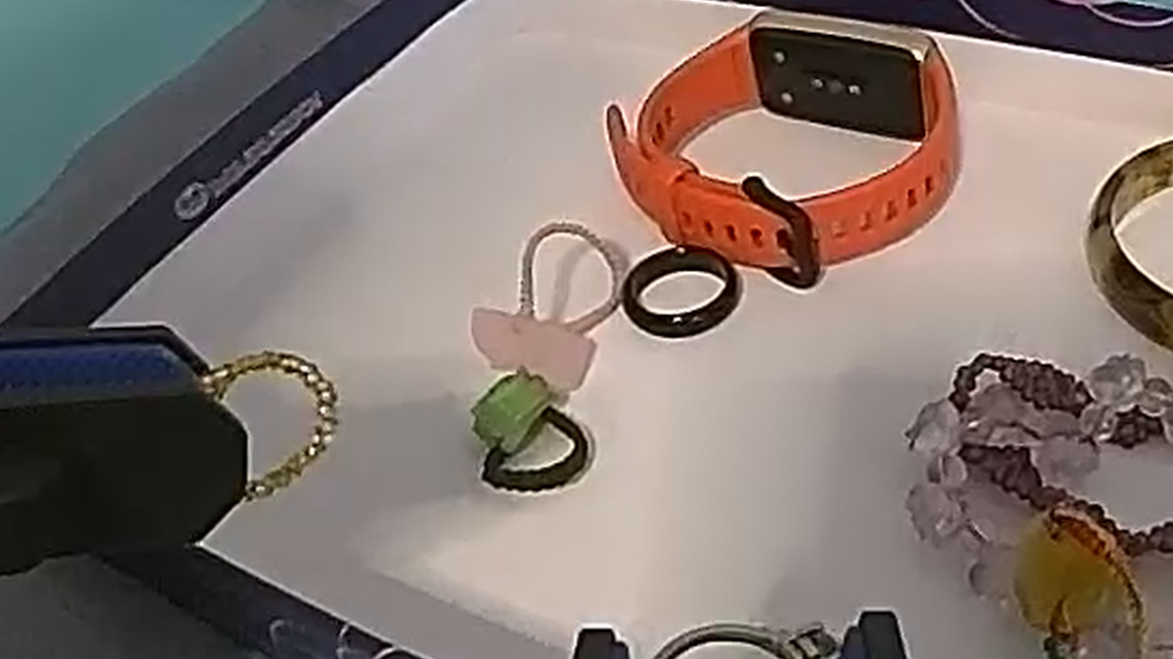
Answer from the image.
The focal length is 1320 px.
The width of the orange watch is 7 centimetres.
